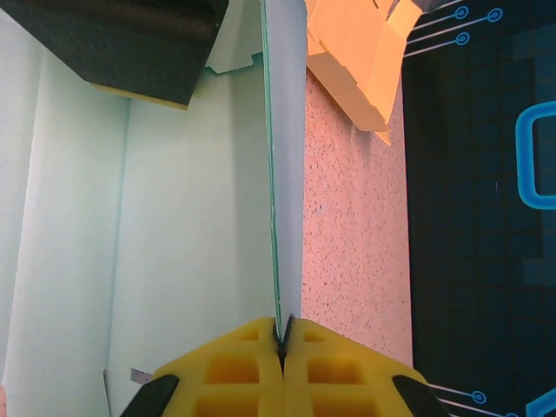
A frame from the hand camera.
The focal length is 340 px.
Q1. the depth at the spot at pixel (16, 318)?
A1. 13 centimeters.

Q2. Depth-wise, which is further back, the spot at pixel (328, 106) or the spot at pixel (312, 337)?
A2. The spot at pixel (328, 106).

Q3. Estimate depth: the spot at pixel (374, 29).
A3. 40 centimeters.

